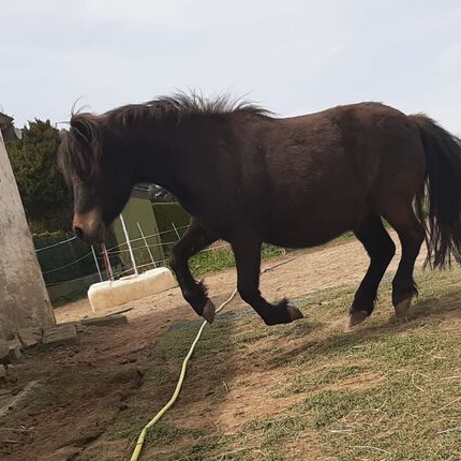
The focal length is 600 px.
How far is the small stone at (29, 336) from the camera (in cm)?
803.9
